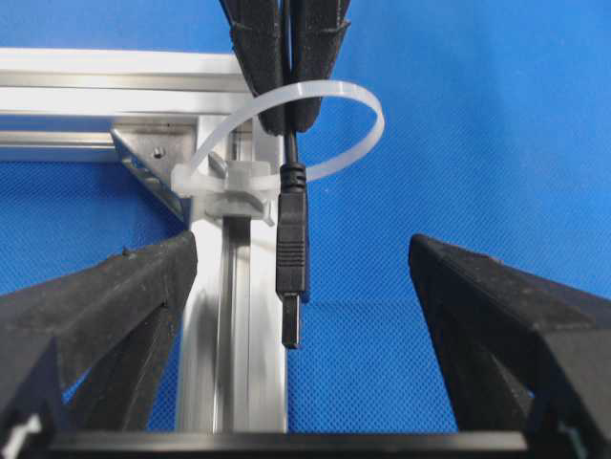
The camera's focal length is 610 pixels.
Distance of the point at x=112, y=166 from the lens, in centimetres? 22.8 centimeters.
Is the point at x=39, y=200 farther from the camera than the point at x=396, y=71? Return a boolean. False
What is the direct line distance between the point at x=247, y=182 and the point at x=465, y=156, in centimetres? 10.1 centimeters.
